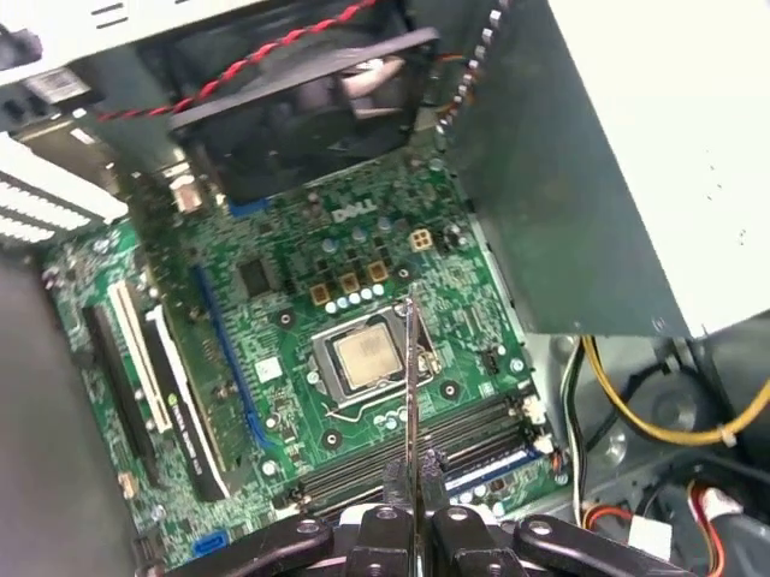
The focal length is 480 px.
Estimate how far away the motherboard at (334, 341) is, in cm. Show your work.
Actual size ≈ 25.1 cm
Edges: (84, 380), (509, 315)
Size in pixels = √((509 − 84)² + (380 − 315)²) = 430 px
Depth = focal length × actual size ÷ size in pixels = 480 × 25.1 ÷ 430 = 28.0 cm
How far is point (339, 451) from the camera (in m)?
0.28
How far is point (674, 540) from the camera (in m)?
0.29
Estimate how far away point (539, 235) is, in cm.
22.9
